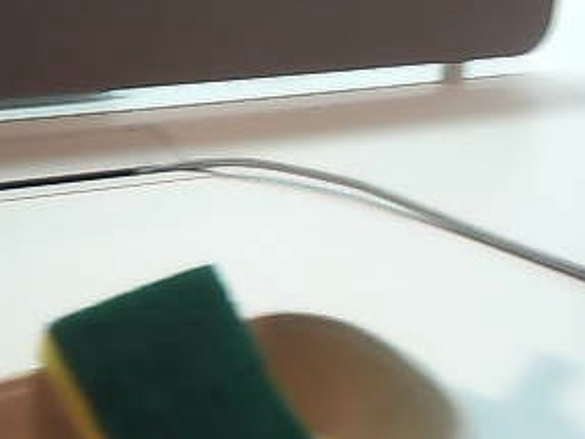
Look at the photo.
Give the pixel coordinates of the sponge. [187, 409]
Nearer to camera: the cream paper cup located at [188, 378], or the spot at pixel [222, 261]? Not in the image
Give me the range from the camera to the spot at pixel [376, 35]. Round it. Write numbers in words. Thirty-one inches
